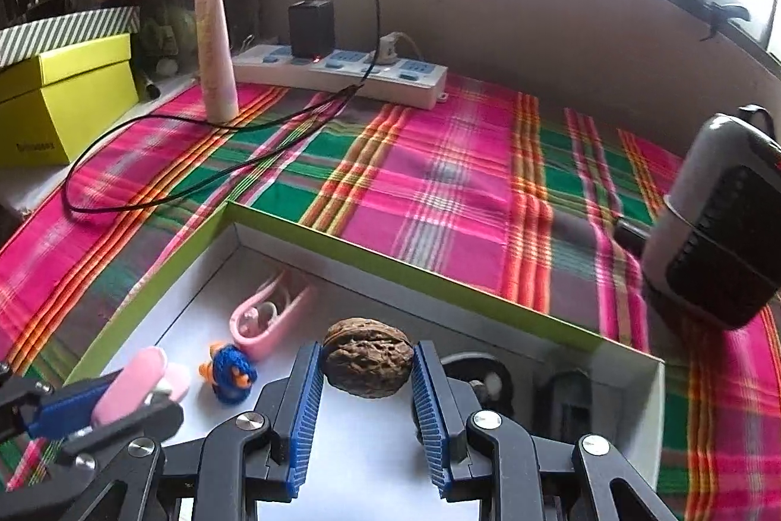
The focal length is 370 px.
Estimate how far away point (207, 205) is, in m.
0.237
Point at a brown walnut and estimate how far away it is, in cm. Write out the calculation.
Position in the image: (367, 357)
Opposite edges: (323, 358), (412, 358)
Span in pixels = 412 − 323 = 89 px
Actual span ≈ 2.8 cm
Distance from the camera = focal length × actual span ÷ span in pixels = 370 × 2.8 ÷ 89 = 11.6 cm
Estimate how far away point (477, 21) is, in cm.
40.0
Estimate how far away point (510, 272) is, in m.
0.203
